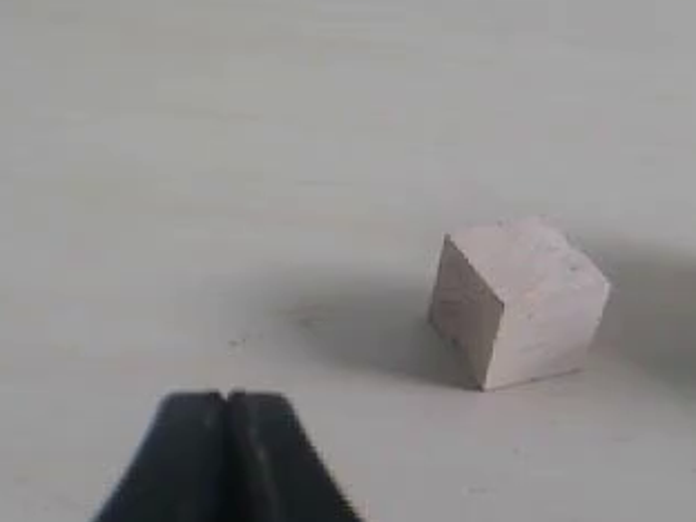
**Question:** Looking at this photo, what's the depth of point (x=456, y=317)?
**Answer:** 38.3 cm.

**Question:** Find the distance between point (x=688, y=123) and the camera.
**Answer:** 53.6 cm.

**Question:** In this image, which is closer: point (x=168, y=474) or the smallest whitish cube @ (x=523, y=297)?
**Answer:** Point (x=168, y=474).

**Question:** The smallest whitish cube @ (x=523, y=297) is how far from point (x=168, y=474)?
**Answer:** 27.1 cm.

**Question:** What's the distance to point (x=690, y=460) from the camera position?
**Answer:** 36.8 cm.

